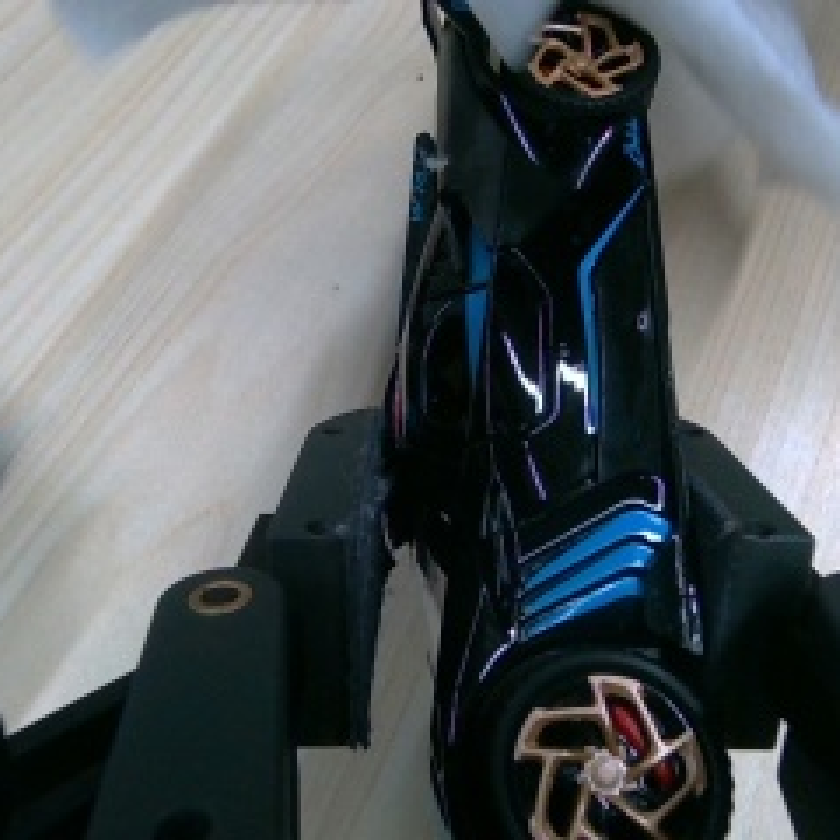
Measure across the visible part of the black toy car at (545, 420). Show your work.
True span: about 3.2 cm
Endpoints: (391, 435), (673, 408)
Apparent span = sqrt((673 - 391)^2 + (435 - 408)^2) = 283 px
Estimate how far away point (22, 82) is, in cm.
19.8
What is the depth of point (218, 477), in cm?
14.9
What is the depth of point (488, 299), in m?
0.08
